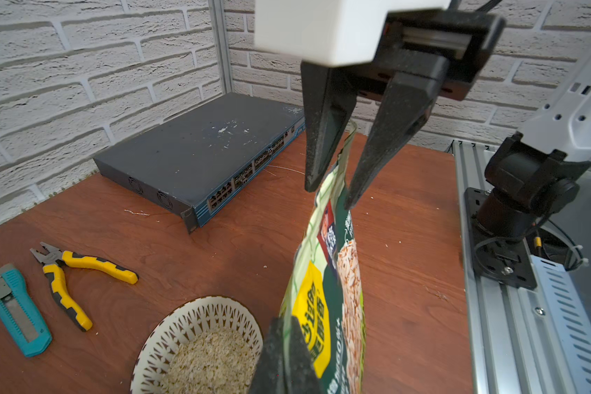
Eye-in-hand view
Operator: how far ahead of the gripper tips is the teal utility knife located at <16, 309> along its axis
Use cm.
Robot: 13.3 cm
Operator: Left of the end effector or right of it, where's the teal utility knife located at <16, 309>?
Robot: left
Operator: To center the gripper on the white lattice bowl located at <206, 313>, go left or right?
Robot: left
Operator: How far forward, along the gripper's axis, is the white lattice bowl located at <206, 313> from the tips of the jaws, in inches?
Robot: 4.4 in
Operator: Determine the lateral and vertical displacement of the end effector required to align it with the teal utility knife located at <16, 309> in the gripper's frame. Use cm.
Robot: left by 33.2 cm / down by 16.2 cm
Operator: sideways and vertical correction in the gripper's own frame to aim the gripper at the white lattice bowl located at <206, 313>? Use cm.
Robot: left by 8.8 cm / down by 14.2 cm
